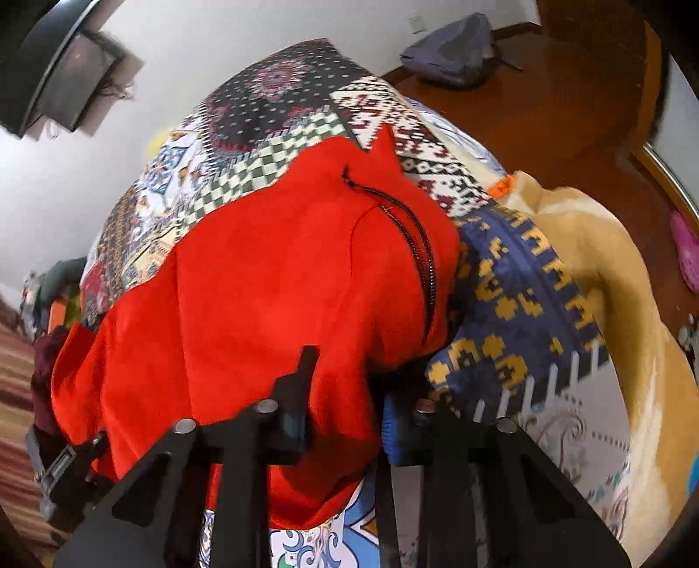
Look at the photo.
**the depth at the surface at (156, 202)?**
12.8 inches from the camera.

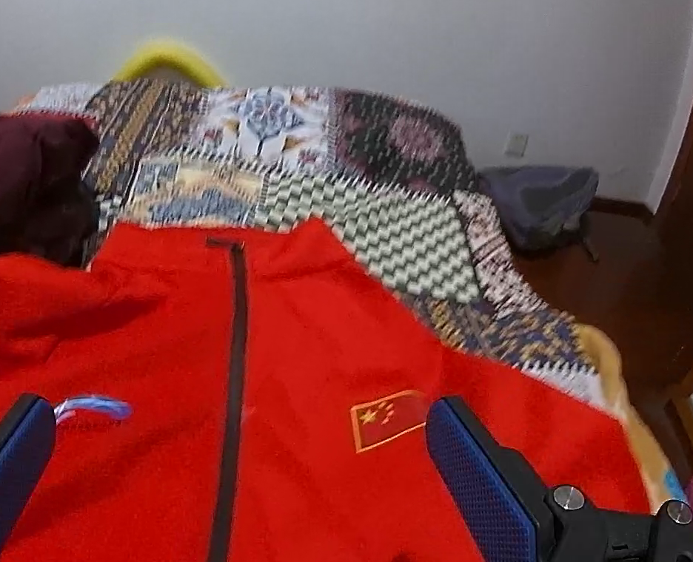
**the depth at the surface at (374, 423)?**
10.7 inches from the camera.

